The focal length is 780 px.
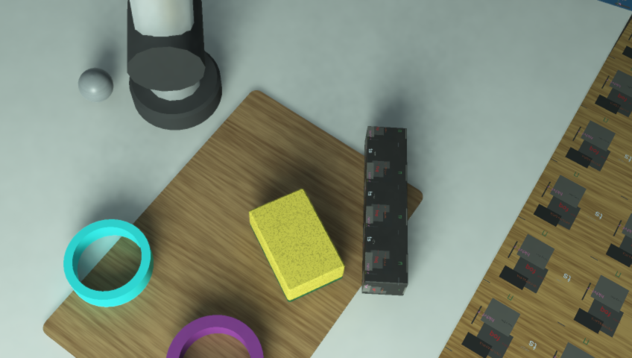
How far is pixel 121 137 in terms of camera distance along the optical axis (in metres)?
0.967

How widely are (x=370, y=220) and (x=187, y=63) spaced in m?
0.268

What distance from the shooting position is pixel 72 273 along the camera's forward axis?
859mm

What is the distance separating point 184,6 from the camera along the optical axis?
819 millimetres

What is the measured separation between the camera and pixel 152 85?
0.896m

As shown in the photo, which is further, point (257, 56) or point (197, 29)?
point (257, 56)

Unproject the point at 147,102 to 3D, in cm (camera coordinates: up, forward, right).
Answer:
(9.3, 95.1, -20.5)

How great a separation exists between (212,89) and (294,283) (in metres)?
0.270

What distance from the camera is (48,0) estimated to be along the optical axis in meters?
1.059

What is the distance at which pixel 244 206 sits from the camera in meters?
0.929

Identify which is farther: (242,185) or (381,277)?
(242,185)

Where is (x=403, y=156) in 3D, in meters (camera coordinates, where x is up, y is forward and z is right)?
(0.026, 0.924, 0.103)

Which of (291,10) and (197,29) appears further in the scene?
(291,10)

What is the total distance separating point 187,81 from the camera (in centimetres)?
89.7

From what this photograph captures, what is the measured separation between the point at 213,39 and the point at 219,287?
0.346 m

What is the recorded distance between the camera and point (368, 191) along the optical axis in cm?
90.2

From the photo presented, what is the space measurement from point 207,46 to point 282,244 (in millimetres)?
315
